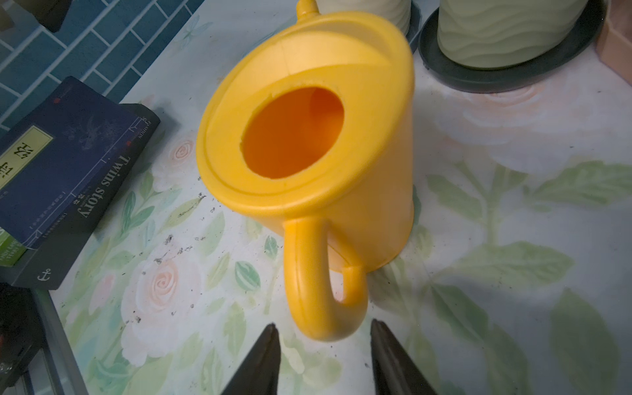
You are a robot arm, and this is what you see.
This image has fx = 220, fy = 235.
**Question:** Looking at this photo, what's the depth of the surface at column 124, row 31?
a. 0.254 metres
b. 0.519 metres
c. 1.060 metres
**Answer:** b

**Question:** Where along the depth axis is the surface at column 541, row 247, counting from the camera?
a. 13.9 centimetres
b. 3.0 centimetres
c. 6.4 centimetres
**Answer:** a

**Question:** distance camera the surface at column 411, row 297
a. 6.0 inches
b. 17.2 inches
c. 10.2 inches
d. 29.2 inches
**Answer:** a

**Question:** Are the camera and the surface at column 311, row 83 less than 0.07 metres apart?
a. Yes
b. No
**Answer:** b

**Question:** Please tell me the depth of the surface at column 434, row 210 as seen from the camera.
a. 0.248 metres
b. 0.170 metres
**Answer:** b

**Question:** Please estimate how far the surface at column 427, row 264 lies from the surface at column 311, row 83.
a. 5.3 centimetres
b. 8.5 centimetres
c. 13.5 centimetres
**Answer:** c

